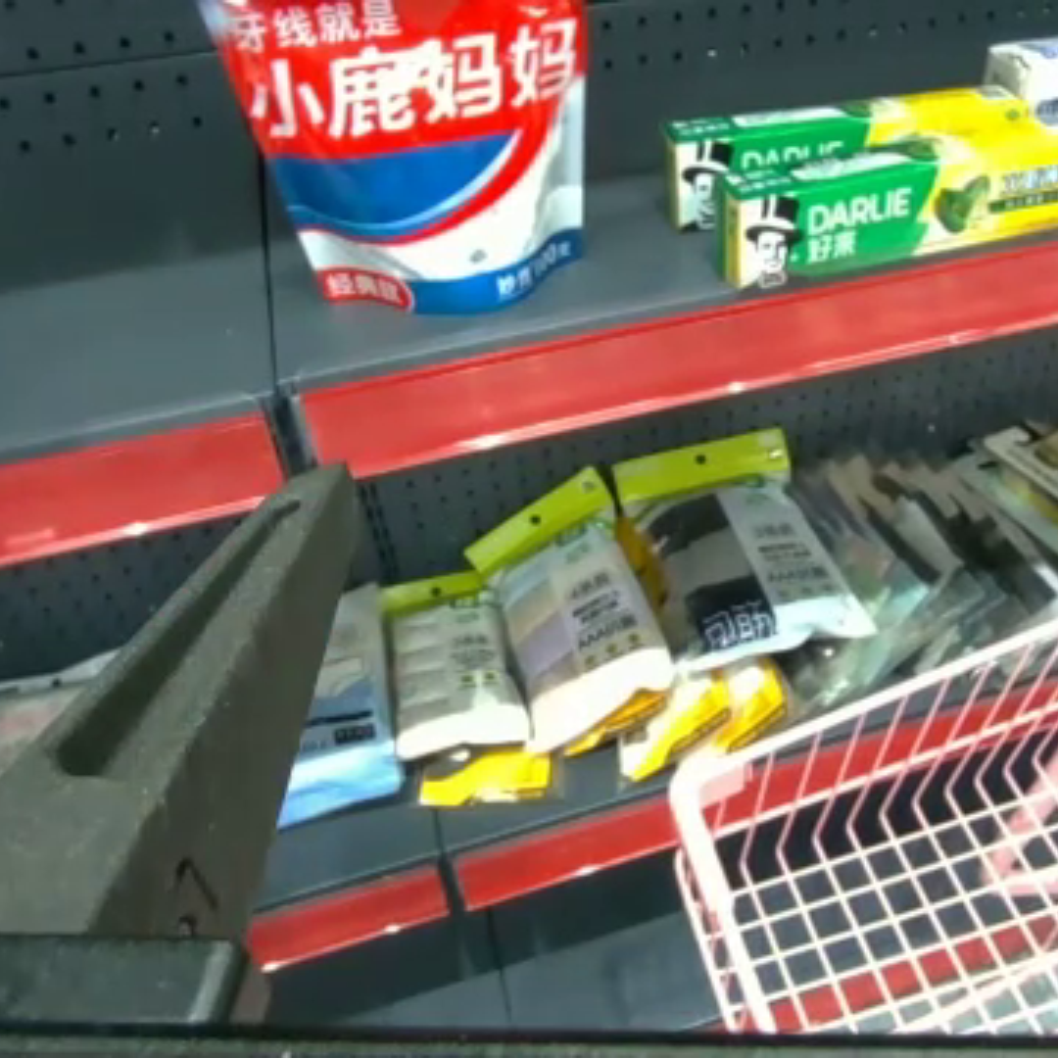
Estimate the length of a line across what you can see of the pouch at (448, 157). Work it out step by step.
Physical size ≈ 13.6 cm
Endpoints: (265, 157), (583, 157)
Size in the image = 583 - 265 = 318 px
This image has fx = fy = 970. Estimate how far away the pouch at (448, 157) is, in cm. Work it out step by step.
Distance from the camera = focal length × physical size / size in the image = 970 × 13.6 / 318 = 41.5 cm
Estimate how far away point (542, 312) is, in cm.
44.3
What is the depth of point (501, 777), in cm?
74.8
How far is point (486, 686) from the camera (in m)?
0.760
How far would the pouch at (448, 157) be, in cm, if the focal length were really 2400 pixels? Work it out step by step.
Distance from the camera = focal length × physical size / size in the image = 2400 × 13.6 / 318 = 102.6 cm
